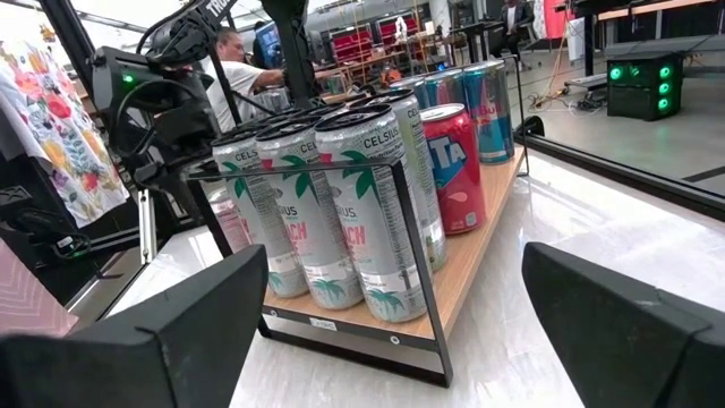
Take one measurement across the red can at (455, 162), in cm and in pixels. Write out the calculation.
Real size ≈ 12.9 cm
Endpoints: (443, 104), (469, 229)
Size in pixels = sqrt((469 - 443)^2 + (229 - 104)^2) = 128 px
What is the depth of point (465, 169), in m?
0.351
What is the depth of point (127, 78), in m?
0.433
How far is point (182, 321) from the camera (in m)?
0.067
